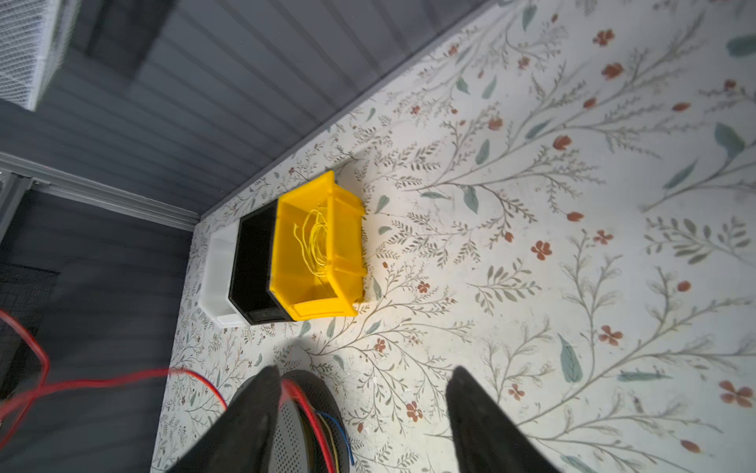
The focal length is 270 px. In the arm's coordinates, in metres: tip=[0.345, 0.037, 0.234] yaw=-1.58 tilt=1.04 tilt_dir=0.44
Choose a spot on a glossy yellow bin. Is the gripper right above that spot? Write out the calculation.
Glossy yellow bin: pixel (337, 289)
Spot straight below the gripper: (497, 365)
Offset right in the picture ~ -0.154 m
Offset up in the picture ~ 0.080 m
Picture right, in the arm's axes = (cos(yaw), sin(yaw)) = (cos(-1.58), sin(-1.58)) = (-0.009, -1.000)
Picture up, in the arm's axes = (-sin(yaw), cos(yaw)) = (1.000, -0.009)
Move = offset right * picture right + offset up * picture up = -0.154 * (-0.009, -1.000) + 0.080 * (1.000, -0.009) = (0.081, 0.153) m
New position = tip + move = (0.345, 0.037) + (0.081, 0.153) = (0.426, 0.190) m
Length of the move = sqrt(0.081**2 + 0.153**2) = 0.173 m
Lined up (within 0.02 m)? 0.173 >= 0.02, so no
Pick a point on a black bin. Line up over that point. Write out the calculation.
Black bin: pixel (256, 302)
Spot straight below the gripper: (497, 365)
Offset right in the picture ~ -0.382 m
Offset up in the picture ~ 0.096 m
Picture right, in the arm's axes = (cos(yaw), sin(yaw)) = (cos(-1.58), sin(-1.58)) = (-0.009, -1.000)
Picture up, in the arm's axes = (-sin(yaw), cos(yaw)) = (1.000, -0.009)
Move = offset right * picture right + offset up * picture up = -0.382 * (-0.009, -1.000) + 0.096 * (1.000, -0.009) = (0.099, 0.381) m
New position = tip + move = (0.345, 0.037) + (0.099, 0.381) = (0.444, 0.418) m
Length of the move = sqrt(0.099**2 + 0.381**2) = 0.394 m
Lined up to begin with (within 0.02 m)? 0.394 >= 0.02, so no
